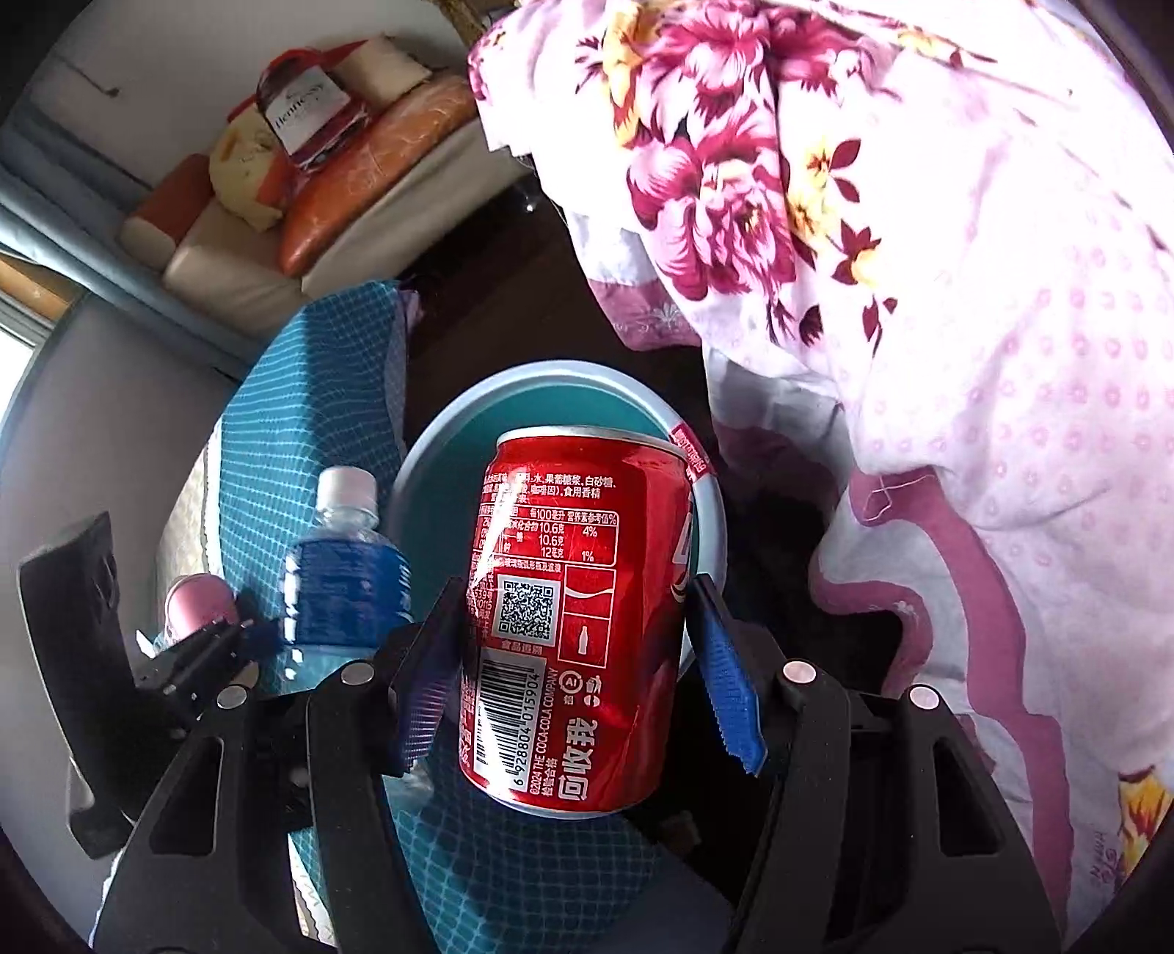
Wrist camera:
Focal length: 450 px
### Not the length, the width: how wide is the red Coca-Cola can seen at (580,622), in cm? Tell me briefly.
Roughly 5.1 centimeters.

### Would you say the bottle seen at (343,564) or the red Coca-Cola can seen at (580,622) is farther from the camera? Tell me briefly.
The bottle, it's more distant.

### how far away is the red Coca-Cola can seen at (580,622) from the bottle seen at (343,564)
(in cm) Tell me briefly.
~12.1 centimeters

